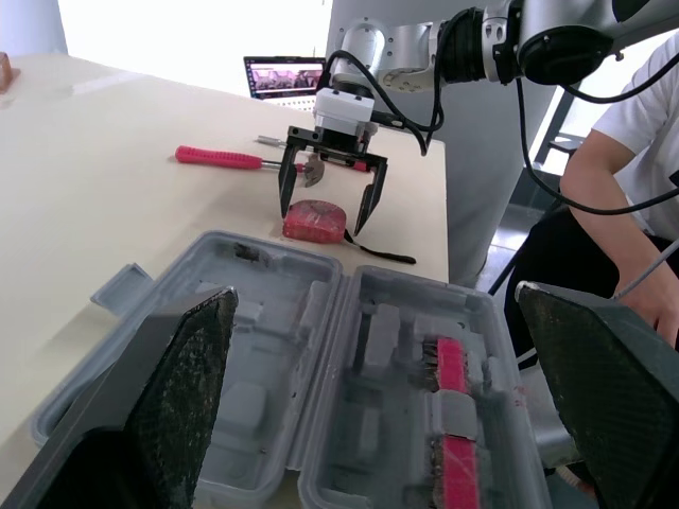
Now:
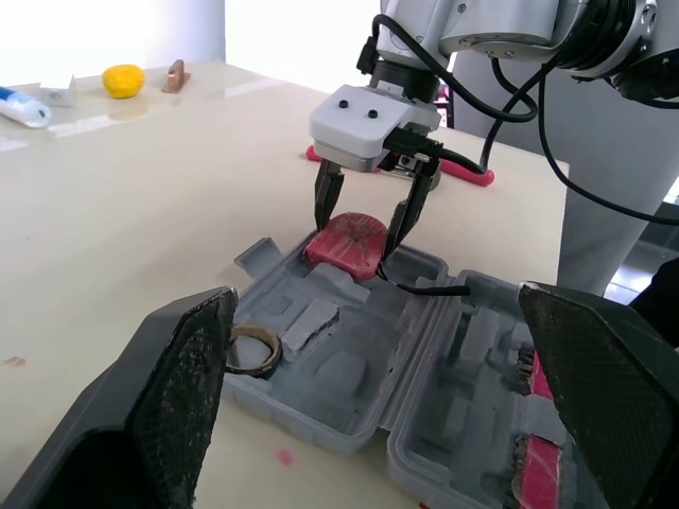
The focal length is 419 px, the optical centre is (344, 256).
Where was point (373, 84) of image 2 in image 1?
moved
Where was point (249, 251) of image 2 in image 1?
[113, 283]
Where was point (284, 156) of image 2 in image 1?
[152, 159]
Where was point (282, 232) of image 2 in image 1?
[154, 251]
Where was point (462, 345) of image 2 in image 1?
[366, 349]
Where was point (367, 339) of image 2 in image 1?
[264, 364]
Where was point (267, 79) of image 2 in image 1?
[123, 71]
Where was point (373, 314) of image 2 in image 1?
[269, 332]
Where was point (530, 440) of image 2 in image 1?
[445, 440]
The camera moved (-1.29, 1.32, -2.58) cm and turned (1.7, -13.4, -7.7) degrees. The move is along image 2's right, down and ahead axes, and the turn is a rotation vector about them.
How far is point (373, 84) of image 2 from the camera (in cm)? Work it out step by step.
Same point in image 1: it moved, so can't triangulate
Depth by eye ≈ 28.8 cm
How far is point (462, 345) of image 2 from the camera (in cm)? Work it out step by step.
Same point in image 1: (366, 349)
Lens distortion: small
Without the rotation = (366, 349) rotated by (-1.7, 13.4, 7.7) degrees = (453, 375)
Parallax in y = 375 − 345 = 30 px
Pixels from centre = 375 − 256 = 119 px
Depth = (focal length × move down − pixels from centre × move ahead) / parallax = (419 × 1.32 − 119 × (-2.58)) / 30 = (553.08 − (-307.02)) / 30 = 860.1 / 30 = 28.7 cm
